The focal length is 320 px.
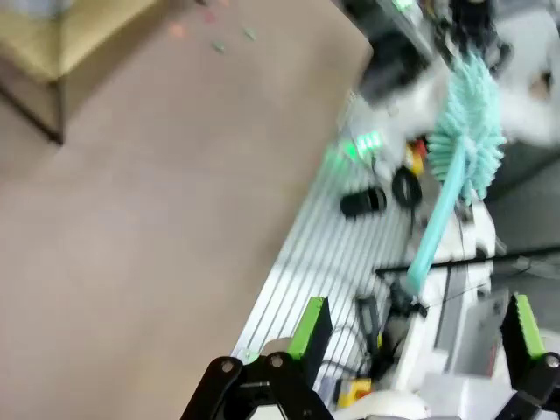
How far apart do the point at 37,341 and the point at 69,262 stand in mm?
112

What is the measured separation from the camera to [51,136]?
33.6 cm

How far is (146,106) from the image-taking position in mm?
472

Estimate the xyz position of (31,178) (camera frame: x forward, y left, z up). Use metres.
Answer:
(0.310, 0.329, 0.061)

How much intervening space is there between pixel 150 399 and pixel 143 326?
0.106 m

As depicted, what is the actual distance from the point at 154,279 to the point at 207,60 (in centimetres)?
40.8

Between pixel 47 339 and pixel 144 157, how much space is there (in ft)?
1.014

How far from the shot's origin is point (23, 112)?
0.979ft

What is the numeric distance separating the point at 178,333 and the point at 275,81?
516mm

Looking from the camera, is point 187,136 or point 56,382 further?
point 187,136

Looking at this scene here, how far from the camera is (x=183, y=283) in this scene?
0.470m

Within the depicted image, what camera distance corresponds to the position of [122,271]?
1.305ft

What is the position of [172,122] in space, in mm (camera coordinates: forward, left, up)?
(505, 197, 181)

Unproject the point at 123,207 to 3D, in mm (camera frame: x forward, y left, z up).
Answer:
(420, 238, 27)

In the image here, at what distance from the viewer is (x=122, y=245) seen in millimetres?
406

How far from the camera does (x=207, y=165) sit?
21.61 inches

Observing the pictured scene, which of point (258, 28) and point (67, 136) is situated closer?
point (67, 136)

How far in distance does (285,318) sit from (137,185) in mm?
365

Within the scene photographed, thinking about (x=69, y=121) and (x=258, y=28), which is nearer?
(x=69, y=121)

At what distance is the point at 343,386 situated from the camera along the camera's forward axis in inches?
24.95

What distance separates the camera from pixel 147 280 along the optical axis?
0.426 m
